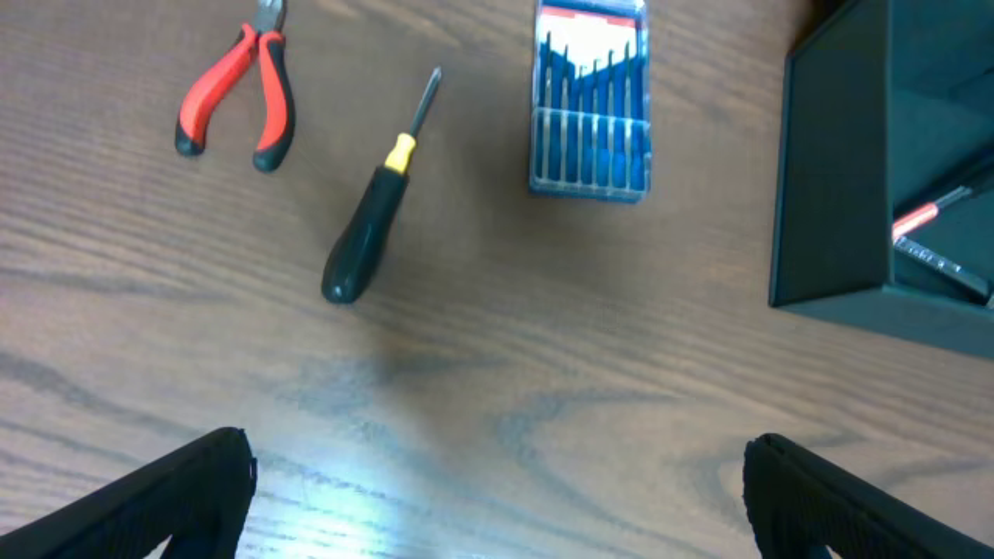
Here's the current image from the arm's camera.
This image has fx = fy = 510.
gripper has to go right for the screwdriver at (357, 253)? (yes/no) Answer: No.
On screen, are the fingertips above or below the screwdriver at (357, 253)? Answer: Below.
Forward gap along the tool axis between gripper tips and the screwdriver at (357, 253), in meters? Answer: 0.167
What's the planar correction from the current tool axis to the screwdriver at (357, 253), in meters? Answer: 0.073 left, 0.029 down
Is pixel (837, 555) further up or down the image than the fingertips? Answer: Down.
